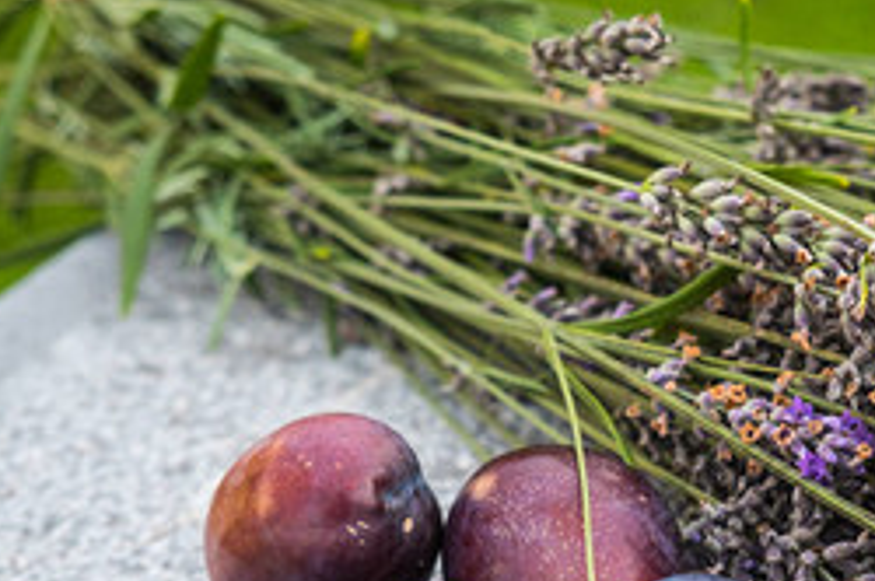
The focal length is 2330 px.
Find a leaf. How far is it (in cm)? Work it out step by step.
Pixel: (138, 218)
Opposite edges: (124, 313), (162, 131)
Size in the image = √((162 − 124)² + (313 − 131)²) = 186 px
Actual size ≈ 4.3 cm
Depth = focal length × actual size ÷ size in the image = 2330 × 4.3 ÷ 186 = 53.9 cm
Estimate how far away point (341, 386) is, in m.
0.523
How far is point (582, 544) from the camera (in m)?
0.377
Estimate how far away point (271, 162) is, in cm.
56.1
